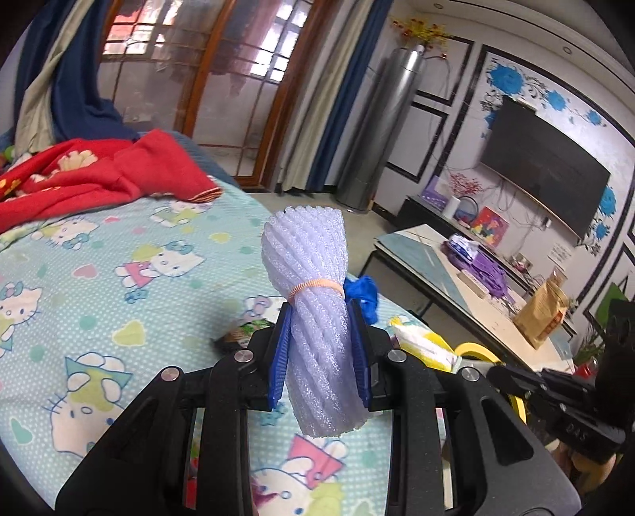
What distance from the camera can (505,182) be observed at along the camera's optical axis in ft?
5.39

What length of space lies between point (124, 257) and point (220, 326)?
0.555ft

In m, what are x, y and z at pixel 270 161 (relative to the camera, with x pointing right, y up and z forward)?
(-0.417, 0.829, 2.077)

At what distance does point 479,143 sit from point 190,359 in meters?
2.50

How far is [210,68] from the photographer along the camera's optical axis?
1.21 metres

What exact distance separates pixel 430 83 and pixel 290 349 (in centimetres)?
277.2

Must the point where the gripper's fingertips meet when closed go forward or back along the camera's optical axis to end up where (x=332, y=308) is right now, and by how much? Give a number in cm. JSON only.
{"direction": "back", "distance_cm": 2.2}

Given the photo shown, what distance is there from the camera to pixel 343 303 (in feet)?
0.38

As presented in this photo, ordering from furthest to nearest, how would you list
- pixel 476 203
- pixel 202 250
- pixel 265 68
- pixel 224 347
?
pixel 476 203 → pixel 265 68 → pixel 202 250 → pixel 224 347

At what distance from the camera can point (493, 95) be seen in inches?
58.63

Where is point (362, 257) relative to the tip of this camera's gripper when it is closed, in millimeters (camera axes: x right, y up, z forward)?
(326, 8, 1609)

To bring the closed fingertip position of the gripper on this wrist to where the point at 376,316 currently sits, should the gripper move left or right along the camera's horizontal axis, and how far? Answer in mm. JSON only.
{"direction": "right", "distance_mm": 79}

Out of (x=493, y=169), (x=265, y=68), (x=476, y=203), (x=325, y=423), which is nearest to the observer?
(x=325, y=423)

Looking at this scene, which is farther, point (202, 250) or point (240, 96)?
point (240, 96)

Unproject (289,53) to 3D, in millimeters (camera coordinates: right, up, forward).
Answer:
(-225, 1653, 1522)

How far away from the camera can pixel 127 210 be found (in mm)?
326

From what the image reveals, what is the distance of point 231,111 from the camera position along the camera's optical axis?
1575 mm

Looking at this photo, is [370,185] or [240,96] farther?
[370,185]

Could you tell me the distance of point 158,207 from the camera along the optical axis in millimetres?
367

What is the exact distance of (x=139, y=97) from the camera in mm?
1000

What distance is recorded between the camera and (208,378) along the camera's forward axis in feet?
0.22

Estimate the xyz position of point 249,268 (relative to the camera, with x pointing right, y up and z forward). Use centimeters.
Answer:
(-9.4, -2.2, 32.9)

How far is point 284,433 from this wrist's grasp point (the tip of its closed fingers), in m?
0.12

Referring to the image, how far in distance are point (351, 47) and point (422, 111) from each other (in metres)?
0.99

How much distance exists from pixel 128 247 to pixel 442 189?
2372mm

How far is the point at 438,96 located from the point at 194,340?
269.9 centimetres
